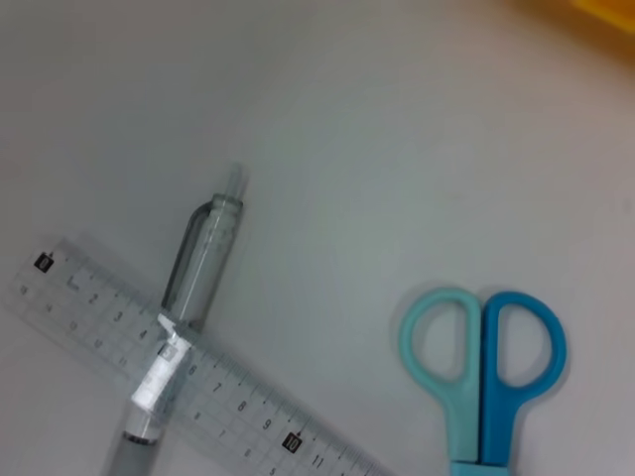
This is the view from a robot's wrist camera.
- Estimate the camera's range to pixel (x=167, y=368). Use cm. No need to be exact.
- 20 centimeters
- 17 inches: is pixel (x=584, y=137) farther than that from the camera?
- no
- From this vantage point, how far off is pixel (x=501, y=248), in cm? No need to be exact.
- 20 centimeters
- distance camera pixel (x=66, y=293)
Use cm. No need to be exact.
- 21 centimeters
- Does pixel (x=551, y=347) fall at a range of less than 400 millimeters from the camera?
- yes
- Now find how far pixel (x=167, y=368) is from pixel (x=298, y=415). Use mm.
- 46 millimeters
